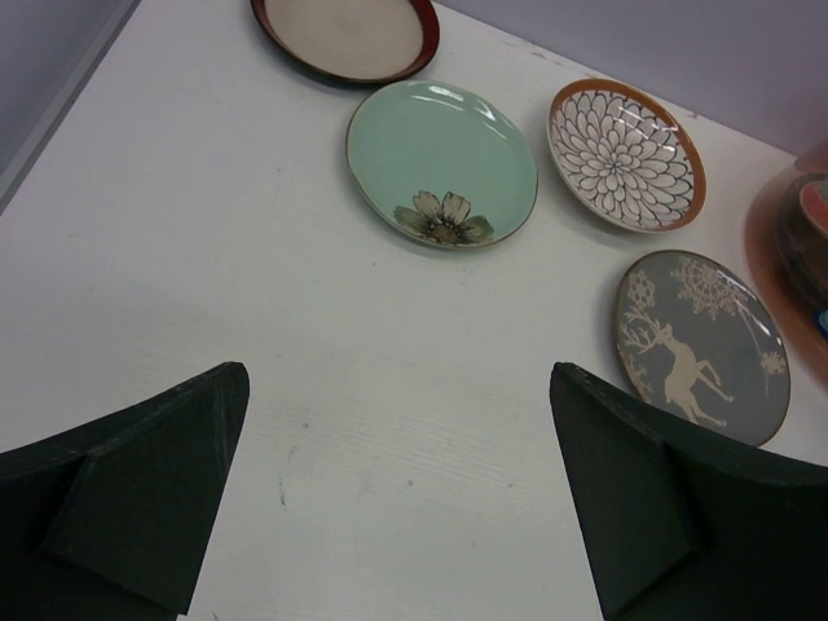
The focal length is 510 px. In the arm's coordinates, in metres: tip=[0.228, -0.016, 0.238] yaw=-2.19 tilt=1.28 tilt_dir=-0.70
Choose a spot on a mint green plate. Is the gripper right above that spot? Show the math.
Mint green plate: pixel (444, 167)
Going straight down, the gripper lands at: (319, 463)
Error right in the image ≈ 0.102 m
Error up in the image ≈ 0.285 m
Image right, in the arm's axes = (cos(yaw), sin(yaw)) = (cos(-2.19), sin(-2.19)) = (-0.580, -0.814)
Image up, in the arm's axes = (-sin(yaw), cos(yaw)) = (0.814, -0.580)
Move = error right × image right + error up × image up = 0.102 × (-0.580, -0.814) + 0.285 × (0.814, -0.580) = (0.173, -0.248) m
New position = tip + move = (0.228, -0.016) + (0.173, -0.248) = (0.401, -0.264) m
Length of the move = √(0.173² + (-0.248)²) = 0.302 m
Lined up (within 0.02 m)? 0.302 ≥ 0.02, so no
